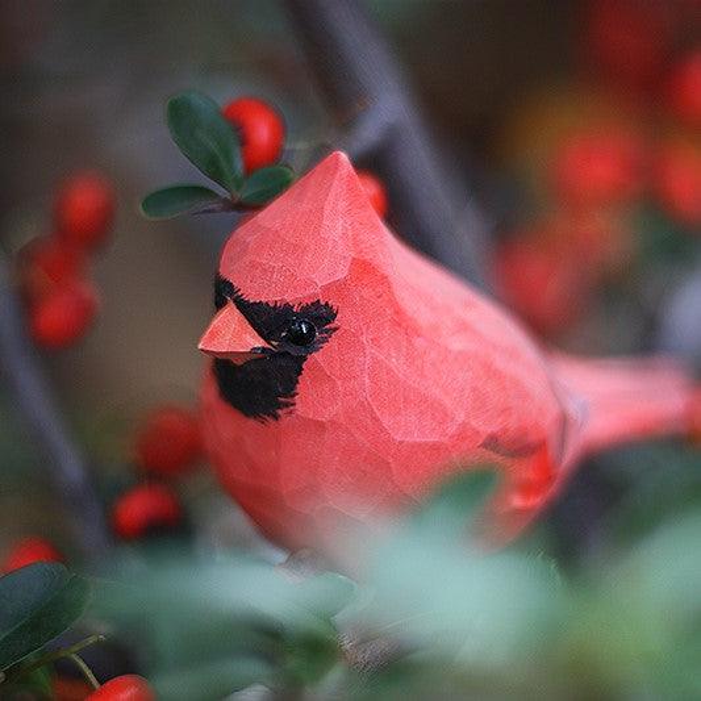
**What distance is the carved wooden bird figurine at (x=389, y=378) from the camera at?**
About 20.7 centimeters.

**How far are the carved wooden bird figurine at (x=389, y=378) and the cluster of red berry at (x=67, y=262) from each other?**
Close to 7.8 centimeters.

**Estimate depth: the cluster of red berry at (x=67, y=262).**
Roughly 26.5 centimeters from the viewpoint.

**How far into the scene is the green leaf at (x=205, y=137), counting from the camera?**
That's 20.9 centimeters.

**Let me know the depth of pixel (x=656, y=421).**
That's 26.2 centimeters.

